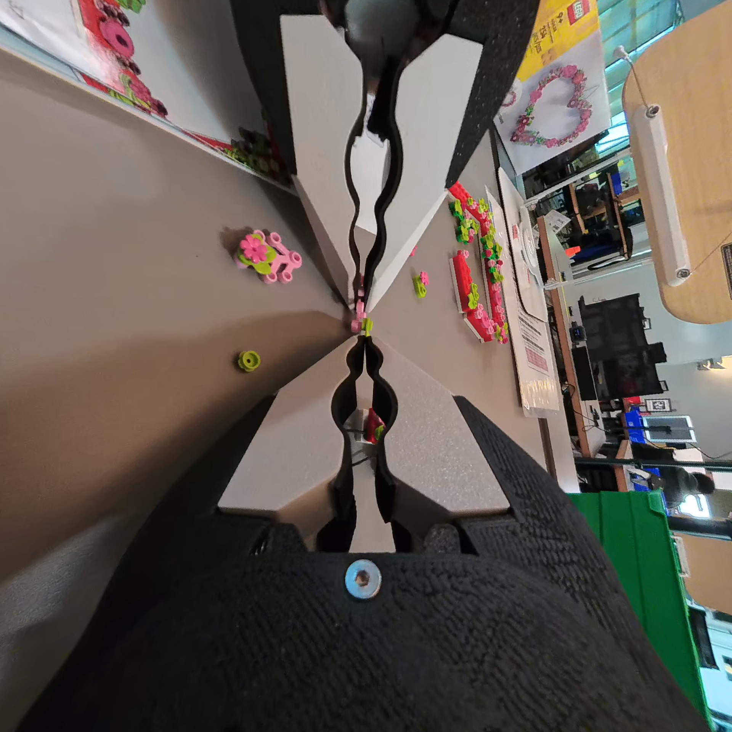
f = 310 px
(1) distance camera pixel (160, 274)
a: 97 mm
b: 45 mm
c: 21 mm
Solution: a: 97 mm
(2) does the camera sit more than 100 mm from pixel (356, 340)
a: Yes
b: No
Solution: a: Yes
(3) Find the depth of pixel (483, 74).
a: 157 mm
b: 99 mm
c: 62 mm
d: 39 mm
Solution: b: 99 mm
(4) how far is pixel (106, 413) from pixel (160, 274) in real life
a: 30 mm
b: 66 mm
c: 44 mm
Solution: c: 44 mm
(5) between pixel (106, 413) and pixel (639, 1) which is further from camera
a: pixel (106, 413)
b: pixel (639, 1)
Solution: b: pixel (639, 1)
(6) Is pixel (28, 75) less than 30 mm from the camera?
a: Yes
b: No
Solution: b: No
